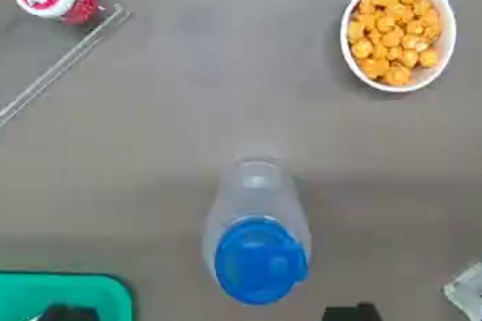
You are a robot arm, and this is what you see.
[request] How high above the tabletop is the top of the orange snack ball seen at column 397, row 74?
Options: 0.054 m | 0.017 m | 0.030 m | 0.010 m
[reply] 0.054 m
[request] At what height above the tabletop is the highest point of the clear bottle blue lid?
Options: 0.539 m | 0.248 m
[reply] 0.248 m
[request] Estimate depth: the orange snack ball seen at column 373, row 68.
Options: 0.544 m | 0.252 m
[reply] 0.544 m
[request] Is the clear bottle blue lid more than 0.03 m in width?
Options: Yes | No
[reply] Yes
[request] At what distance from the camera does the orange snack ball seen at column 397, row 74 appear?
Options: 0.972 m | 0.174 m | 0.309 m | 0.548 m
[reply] 0.548 m
